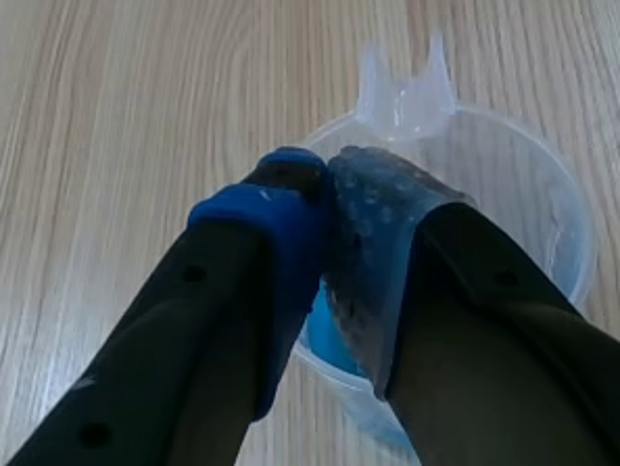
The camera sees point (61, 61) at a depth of 0.414 metres.
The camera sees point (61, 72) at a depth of 0.411 metres.
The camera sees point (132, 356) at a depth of 0.081 metres.
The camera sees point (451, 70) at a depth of 0.364 metres.
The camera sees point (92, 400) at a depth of 0.076 metres.
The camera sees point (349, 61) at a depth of 0.377 metres.
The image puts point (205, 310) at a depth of 0.089 metres.
